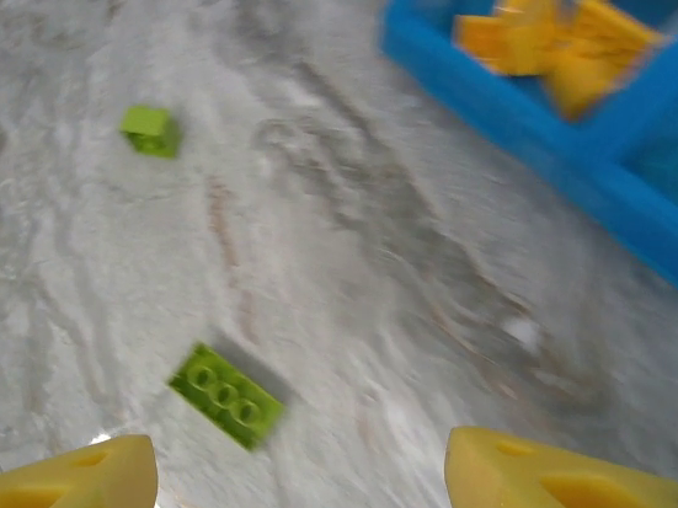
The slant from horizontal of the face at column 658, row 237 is 88 degrees.
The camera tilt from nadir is 21 degrees.
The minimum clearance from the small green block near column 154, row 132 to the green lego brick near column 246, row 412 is 14.0 centimetres.
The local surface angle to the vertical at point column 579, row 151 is 27 degrees.
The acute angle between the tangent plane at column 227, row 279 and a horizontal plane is 0 degrees.
